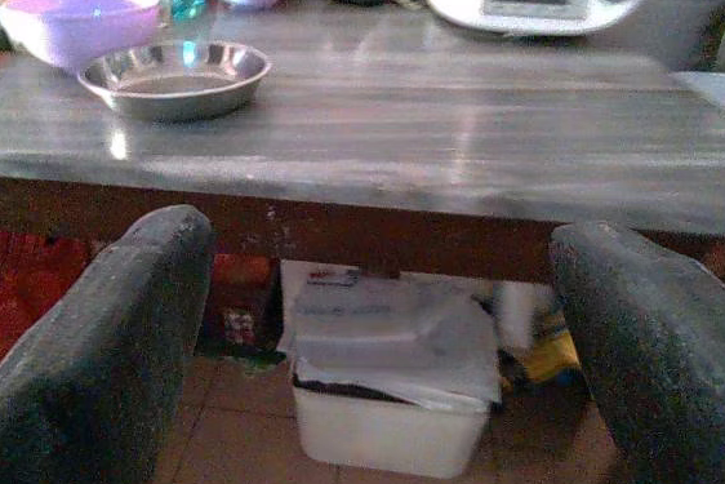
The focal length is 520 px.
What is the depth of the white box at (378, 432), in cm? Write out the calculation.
Physical span ~ 29.5 cm
Opposite edges: (298, 426), (478, 440)
Span in pixels = sqrt((478 - 298)**2 + (440 - 426)**2) = 181 px
Distance from the camera = focal length * physical span / span in pixels = 520 * 29.5 / 181 = 84.8 cm
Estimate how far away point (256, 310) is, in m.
1.104
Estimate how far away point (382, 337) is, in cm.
83.4
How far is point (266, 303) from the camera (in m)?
1.114
